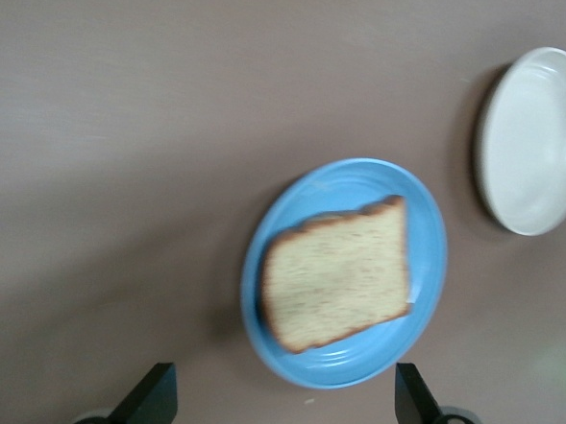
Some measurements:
To line up with the bread at x=333, y=281, the gripper must shift right.
The gap between the jaw tips and the blue plate at x=349, y=183 is about 0.18 meters.
From where the picture was taken, the bread at x=333, y=281 is about 0.31 meters away.
